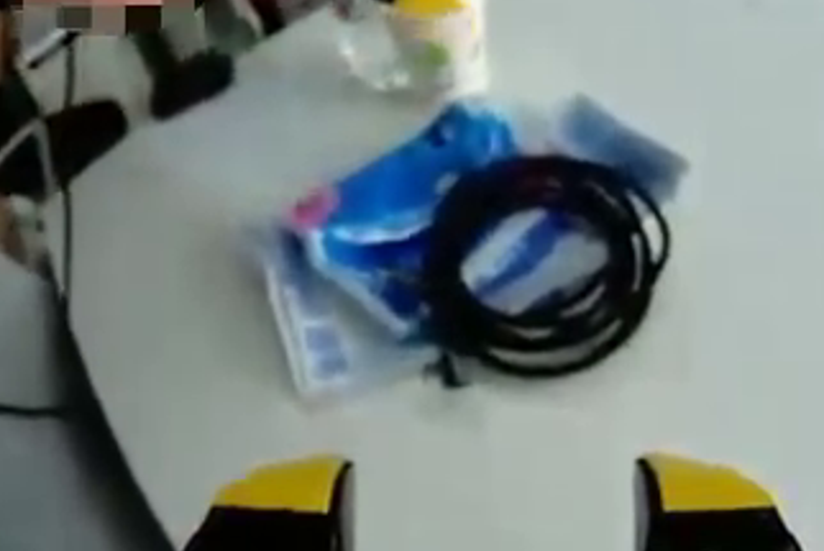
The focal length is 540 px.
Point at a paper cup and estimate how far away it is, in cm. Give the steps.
Location: (441, 47)
Edges: (393, 37), (485, 33)
Span in the image = sqrt((485 - 393)^2 + (37 - 33)^2) = 92 px
True span: about 6.1 cm
Distance from the camera = focal length * true span / span in the image = 540 * 6.1 / 92 = 35.8 cm
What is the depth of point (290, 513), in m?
0.08
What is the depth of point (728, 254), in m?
0.24
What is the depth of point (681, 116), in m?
0.32
